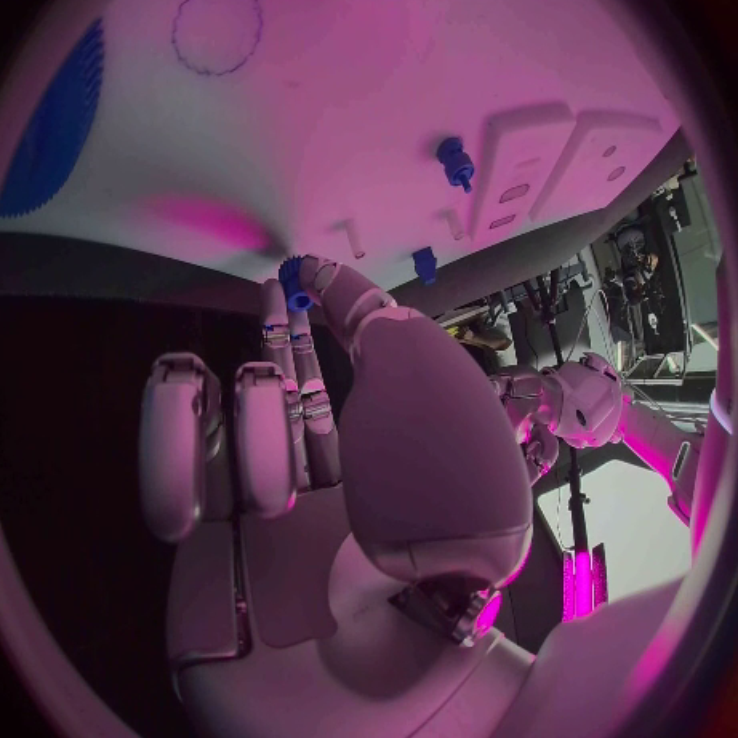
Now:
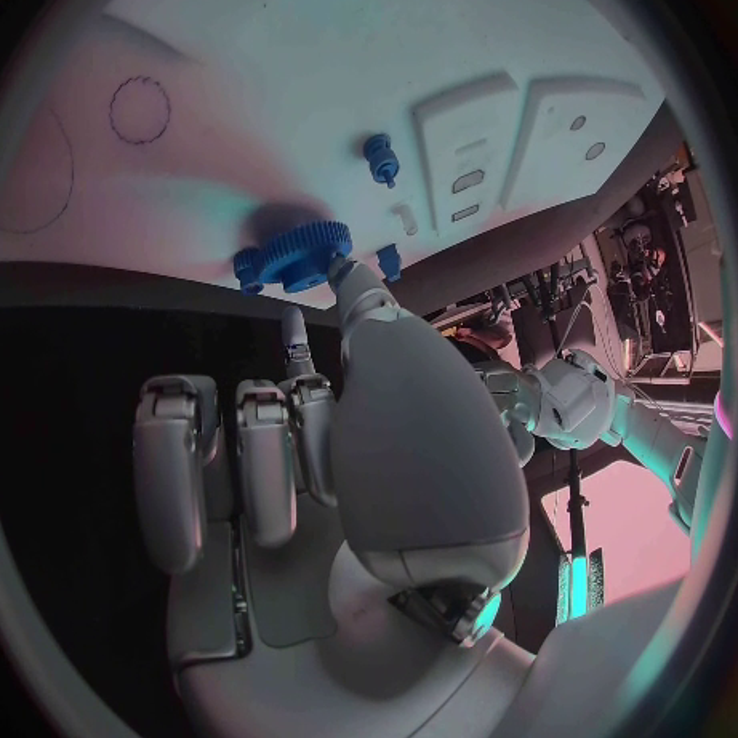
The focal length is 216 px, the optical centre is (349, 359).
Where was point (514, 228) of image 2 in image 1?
[532, 236]
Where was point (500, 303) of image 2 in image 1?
[497, 306]
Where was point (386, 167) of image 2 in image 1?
[464, 171]
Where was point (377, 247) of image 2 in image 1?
[413, 249]
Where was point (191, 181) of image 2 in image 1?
[254, 143]
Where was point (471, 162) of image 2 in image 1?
[522, 176]
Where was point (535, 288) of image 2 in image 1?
[535, 292]
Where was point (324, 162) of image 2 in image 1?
[400, 154]
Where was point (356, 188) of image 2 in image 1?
[417, 186]
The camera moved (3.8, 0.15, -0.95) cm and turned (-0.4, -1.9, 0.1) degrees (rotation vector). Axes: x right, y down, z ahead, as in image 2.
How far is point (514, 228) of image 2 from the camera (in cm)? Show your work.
Same point in image 1: (532, 236)
Lens distortion: too large to triangulate
Depth ~ 20.3 cm
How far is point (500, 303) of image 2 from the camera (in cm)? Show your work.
Same point in image 1: (497, 306)
Lens distortion: too large to triangulate
Depth ~ 109.0 cm
